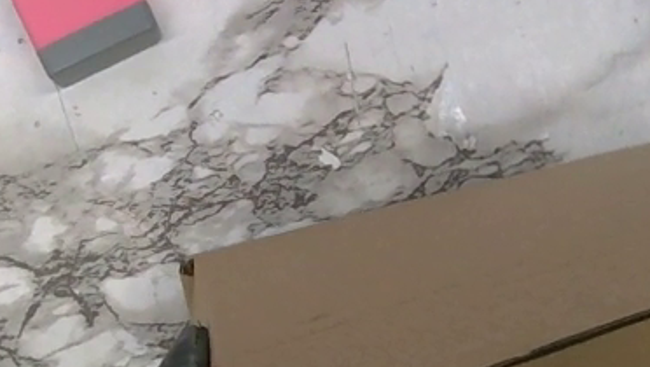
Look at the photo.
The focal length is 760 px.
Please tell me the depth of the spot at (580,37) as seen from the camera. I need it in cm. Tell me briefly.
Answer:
Close to 31.1cm.
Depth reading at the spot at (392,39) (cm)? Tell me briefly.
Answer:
Somewhere near 30.1cm.
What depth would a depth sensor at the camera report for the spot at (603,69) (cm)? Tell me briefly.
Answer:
Estimated at 31.2cm.
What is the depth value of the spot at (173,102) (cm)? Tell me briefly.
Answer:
28.8cm, roughly.
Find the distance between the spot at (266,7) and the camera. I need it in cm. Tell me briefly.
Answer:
That's 29.4cm.
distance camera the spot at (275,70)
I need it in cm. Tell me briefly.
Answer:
That's 29.4cm.
